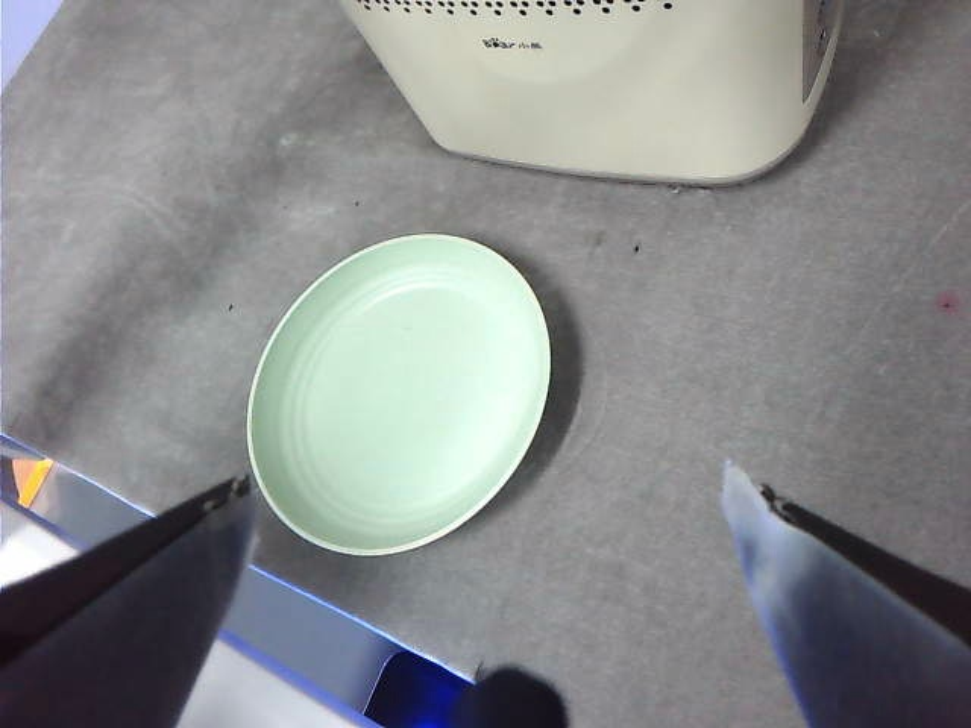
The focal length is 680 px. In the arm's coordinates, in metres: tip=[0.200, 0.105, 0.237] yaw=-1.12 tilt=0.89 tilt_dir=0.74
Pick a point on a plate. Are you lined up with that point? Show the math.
Plate: pixel (402, 378)
Spot straight below the gripper: (651, 625)
Error right in the image ≈ -0.136 m
Error up in the image ≈ 0.145 m
Image right, in the arm's axes = (cos(yaw), sin(yaw)) = (cos(-1.12), sin(-1.12)) = (0.436, -0.900)
Image up, in the arm's axes = (-sin(yaw), cos(yaw)) = (0.900, 0.436)
Move = error right · image right + error up · image up = -0.136 · (0.436, -0.900) + 0.145 · (0.900, 0.436) = (0.071, 0.186) m
Goal = tip + move = (0.200, 0.105) + (0.071, 0.186) = (0.271, 0.291) m
Length of the move = √(0.071² + 0.186²) = 0.199 m
Lined up (within 0.02 m)? 0.199 ≥ 0.02, so no
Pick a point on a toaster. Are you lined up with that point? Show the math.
Toaster: pixel (695, 91)
Spot straight below the gripper: (651, 625)
Error right in the image ≈ 0.054 m
Error up in the image ≈ 0.223 m
Image right, in the arm's axes = (cos(yaw), sin(yaw)) = (cos(-1.12), sin(-1.12)) = (0.436, -0.900)
Image up, in the arm's axes = (-sin(yaw), cos(yaw)) = (0.900, 0.436)
Move = error right · image right + error up · image up = 0.054 · (0.436, -0.900) + 0.223 · (0.900, 0.436) = (0.224, 0.049) m
Goal = tip + move = (0.200, 0.105) + (0.224, 0.049) = (0.424, 0.154) m
Length of the move = √(0.224² + 0.049²) = 0.229 m
Lined up (within 0.02 m)? 0.229 ≥ 0.02, so no
